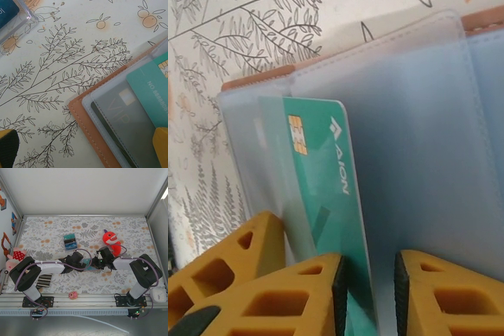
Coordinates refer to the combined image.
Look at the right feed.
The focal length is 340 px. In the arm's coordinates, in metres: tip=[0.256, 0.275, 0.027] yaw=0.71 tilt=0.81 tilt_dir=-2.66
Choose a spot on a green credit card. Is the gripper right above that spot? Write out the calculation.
Green credit card: pixel (321, 188)
Spot straight below the gripper: (371, 268)
Gap right in the image ≈ -0.012 m
Gap up in the image ≈ 0.022 m
Image right, in the arm's axes = (cos(yaw), sin(yaw)) = (cos(0.71), sin(0.71)) = (0.758, 0.652)
Image up, in the arm's axes = (-sin(yaw), cos(yaw)) = (-0.652, 0.758)
Move = gap right · image right + gap up · image up = -0.012 · (0.758, 0.652) + 0.022 · (-0.652, 0.758) = (-0.023, 0.009) m
Goal = tip + move = (0.256, 0.275) + (-0.023, 0.009) = (0.233, 0.284) m
Length of the move = √((-0.023)² + 0.009²) = 0.025 m
Lined up (within 0.02 m)? 0.025 ≥ 0.02, so no
